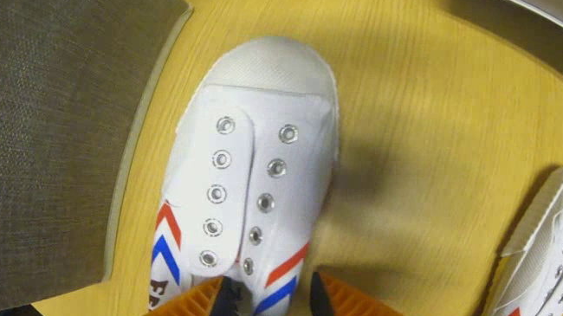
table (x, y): 403,102
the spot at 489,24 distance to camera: 183 mm.
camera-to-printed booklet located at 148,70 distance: Can't see any printed booklet.
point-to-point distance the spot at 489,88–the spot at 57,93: 303 mm.
